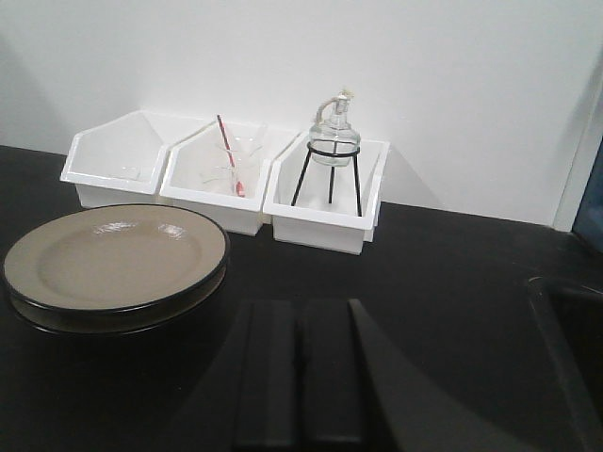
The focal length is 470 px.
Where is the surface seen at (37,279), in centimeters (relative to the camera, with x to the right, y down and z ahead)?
(-26.5, 6.9, 47.2)

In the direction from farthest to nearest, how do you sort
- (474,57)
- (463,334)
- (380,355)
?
(474,57) → (463,334) → (380,355)

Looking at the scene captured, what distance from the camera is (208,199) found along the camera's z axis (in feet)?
2.211

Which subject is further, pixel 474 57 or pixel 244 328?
pixel 474 57

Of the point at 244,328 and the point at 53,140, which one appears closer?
the point at 244,328

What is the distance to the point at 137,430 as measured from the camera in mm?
387

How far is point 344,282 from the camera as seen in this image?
1.987 ft

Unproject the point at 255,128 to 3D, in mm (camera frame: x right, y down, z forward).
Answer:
(-83, -151, 854)

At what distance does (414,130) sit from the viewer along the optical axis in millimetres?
797

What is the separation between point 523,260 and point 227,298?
0.435m

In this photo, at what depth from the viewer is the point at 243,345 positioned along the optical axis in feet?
0.312

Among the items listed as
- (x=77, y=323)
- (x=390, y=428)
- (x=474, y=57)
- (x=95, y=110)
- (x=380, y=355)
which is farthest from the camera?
(x=95, y=110)

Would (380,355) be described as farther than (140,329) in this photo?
No

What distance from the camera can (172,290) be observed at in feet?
1.474

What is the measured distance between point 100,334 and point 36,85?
0.721 metres

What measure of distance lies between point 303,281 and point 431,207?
34.8 centimetres

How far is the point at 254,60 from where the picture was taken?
813 millimetres

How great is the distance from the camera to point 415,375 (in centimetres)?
8.3

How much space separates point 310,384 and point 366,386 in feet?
0.035

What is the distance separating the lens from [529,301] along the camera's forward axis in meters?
0.596

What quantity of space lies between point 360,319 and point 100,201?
0.713 meters

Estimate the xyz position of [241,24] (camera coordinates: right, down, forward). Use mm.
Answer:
(-101, -316, 794)

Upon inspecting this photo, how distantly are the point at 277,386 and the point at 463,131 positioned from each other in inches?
30.14
